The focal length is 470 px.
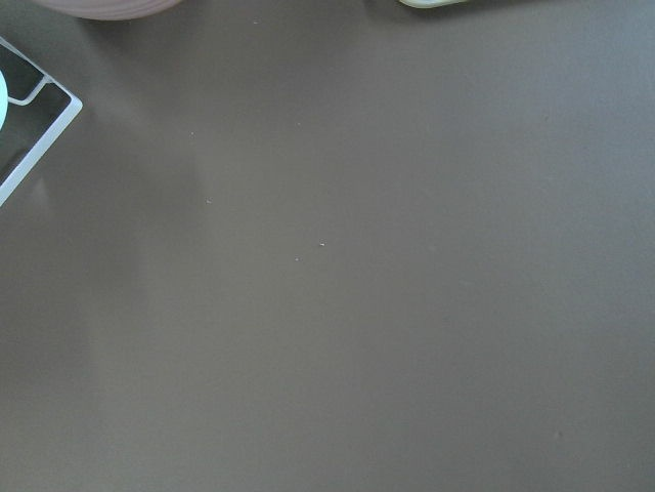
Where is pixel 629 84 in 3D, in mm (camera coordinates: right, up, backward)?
(235, 127, -368)

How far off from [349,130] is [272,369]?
18.9cm

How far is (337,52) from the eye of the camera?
0.359m

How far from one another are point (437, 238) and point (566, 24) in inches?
7.64

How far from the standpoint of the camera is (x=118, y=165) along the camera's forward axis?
0.353m

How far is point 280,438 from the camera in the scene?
0.357 metres

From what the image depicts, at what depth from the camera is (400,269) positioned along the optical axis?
36.1cm

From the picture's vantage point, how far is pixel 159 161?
0.354m

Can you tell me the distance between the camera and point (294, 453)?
14.07 inches

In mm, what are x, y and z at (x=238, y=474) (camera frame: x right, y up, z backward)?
(-66, -169, -356)

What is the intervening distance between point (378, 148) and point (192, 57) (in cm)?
15.4

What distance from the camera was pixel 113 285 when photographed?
0.353 metres

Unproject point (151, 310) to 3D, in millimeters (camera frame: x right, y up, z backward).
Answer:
(-131, -46, -354)

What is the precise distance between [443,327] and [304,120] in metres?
0.189

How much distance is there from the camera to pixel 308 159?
0.358 m

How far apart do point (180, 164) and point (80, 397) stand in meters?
0.188

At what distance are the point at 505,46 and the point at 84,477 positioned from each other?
45.4 centimetres

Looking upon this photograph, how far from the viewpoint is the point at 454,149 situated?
363mm
